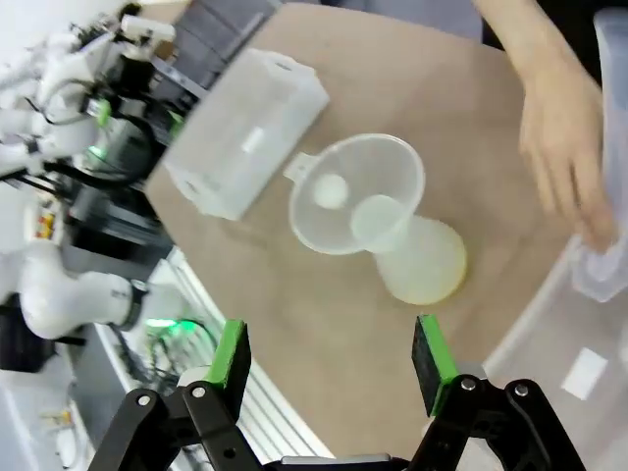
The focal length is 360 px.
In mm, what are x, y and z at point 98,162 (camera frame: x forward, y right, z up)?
(1431, -1025, 370)

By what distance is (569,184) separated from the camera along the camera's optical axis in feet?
0.700

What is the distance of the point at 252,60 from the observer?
0.628m

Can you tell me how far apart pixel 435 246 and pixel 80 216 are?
70.37 inches

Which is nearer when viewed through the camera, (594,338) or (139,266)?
(594,338)

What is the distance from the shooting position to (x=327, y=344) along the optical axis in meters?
0.457

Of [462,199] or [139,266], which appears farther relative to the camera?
[139,266]

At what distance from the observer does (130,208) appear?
1910 millimetres

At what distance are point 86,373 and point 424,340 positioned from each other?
116.2 centimetres

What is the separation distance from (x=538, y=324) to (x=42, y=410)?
2633 mm

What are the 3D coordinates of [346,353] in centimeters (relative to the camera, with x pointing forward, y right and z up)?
(44.0, 3.9, -14.4)

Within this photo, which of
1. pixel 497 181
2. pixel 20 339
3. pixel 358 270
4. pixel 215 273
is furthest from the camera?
pixel 20 339

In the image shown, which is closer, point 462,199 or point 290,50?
point 462,199

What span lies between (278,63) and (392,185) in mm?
426

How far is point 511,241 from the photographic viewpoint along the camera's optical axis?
1.223ft

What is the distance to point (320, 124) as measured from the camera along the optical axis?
56.8 cm

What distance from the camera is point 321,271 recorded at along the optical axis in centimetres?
49.2

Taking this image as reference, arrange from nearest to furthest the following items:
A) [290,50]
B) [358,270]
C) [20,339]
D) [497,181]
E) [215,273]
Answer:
[497,181] → [358,270] → [215,273] → [290,50] → [20,339]

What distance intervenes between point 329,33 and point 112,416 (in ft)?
3.562

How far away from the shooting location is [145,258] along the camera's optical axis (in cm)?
232.1

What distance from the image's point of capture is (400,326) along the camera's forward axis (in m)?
0.415

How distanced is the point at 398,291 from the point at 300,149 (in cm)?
30.1

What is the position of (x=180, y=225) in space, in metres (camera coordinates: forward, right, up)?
(0.689, -0.278, 0.032)
